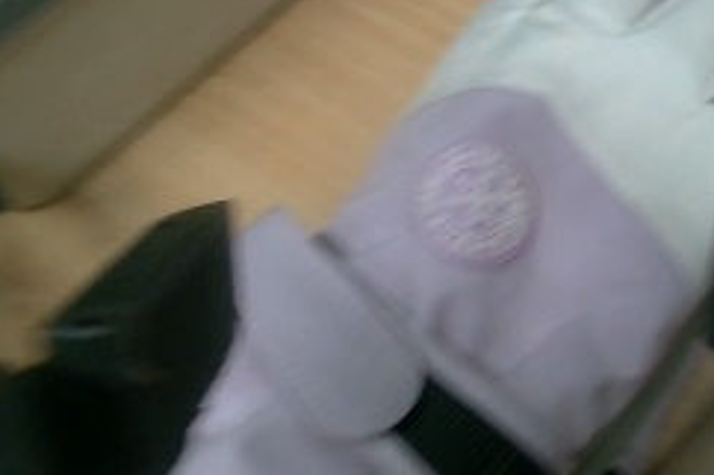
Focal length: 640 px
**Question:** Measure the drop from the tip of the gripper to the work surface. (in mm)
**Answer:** 98

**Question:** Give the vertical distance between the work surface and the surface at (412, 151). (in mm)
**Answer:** 69

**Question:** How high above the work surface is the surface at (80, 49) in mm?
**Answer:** 52

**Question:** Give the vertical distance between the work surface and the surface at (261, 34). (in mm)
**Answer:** 0

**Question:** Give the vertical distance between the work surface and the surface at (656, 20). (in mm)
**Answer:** 71

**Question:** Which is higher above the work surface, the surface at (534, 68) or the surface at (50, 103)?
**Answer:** surface at (534, 68)

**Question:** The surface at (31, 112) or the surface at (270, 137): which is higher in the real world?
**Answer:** surface at (31, 112)

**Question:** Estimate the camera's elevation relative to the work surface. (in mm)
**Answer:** 197

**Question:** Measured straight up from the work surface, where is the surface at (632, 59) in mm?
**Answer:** 72

